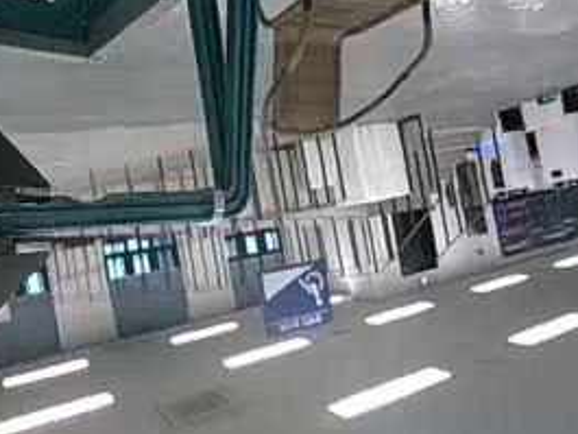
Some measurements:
**What depth would a depth sensor at the camera report for the surface at 295,125?**
About 1.76 meters

**Which is the more distant of the surface at 330,110 and the blue sign at pixel 297,297?**
The blue sign at pixel 297,297

**What distance separates the surface at 367,138 from the camera?**
About 5.39 meters

**please estimate depth for the surface at 315,77**
About 1.79 meters

